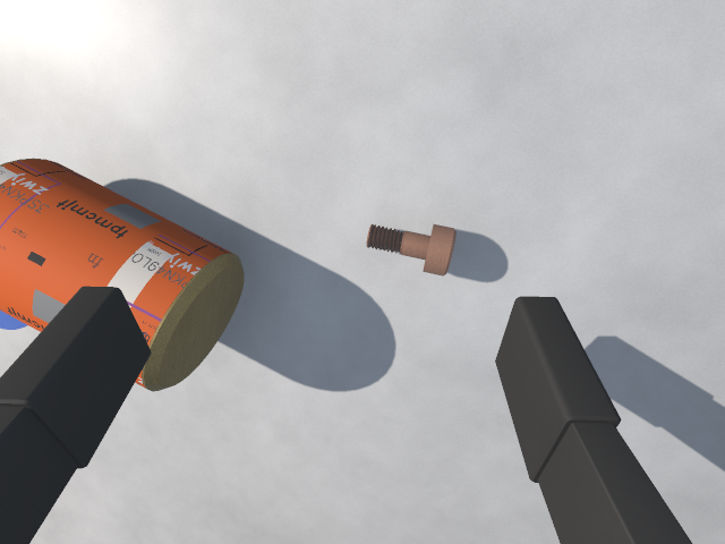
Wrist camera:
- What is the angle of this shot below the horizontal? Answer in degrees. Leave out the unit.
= 68
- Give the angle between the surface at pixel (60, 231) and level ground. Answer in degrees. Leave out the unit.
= 48
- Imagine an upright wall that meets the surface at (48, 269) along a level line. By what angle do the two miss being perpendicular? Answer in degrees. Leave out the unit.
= 24
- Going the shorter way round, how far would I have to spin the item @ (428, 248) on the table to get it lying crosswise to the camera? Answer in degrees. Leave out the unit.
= 9
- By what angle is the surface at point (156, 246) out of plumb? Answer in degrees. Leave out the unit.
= 20
